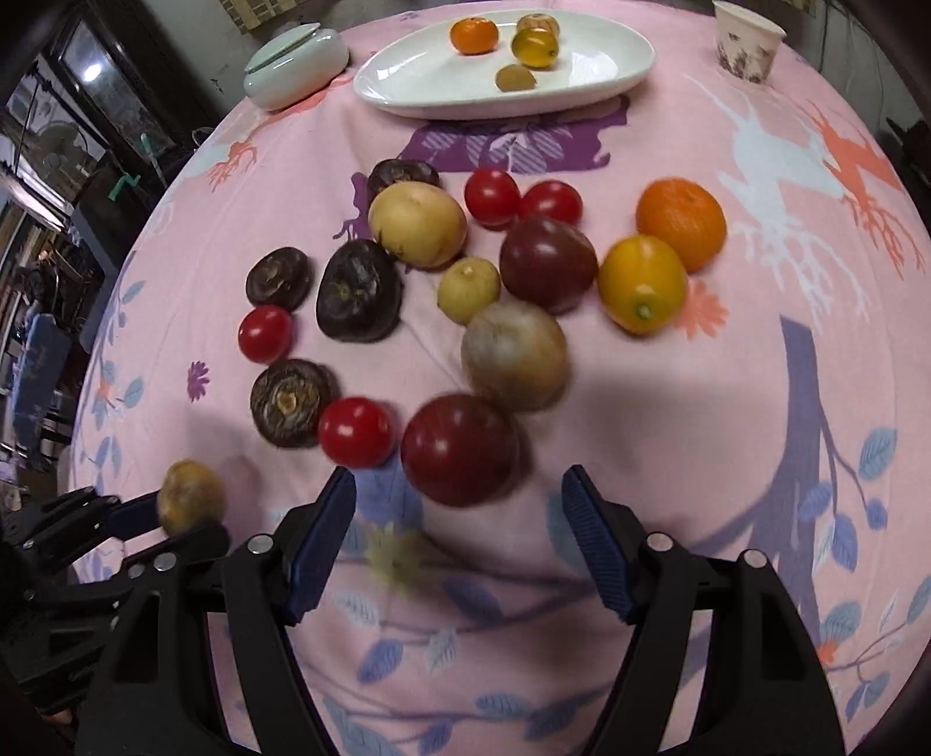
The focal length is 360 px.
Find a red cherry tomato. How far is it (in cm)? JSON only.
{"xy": [354, 431], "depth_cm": 13.1}
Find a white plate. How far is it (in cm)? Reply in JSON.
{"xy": [418, 77], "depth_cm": 23.9}
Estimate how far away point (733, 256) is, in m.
0.13
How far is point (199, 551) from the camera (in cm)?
10.5
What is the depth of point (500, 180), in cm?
15.1
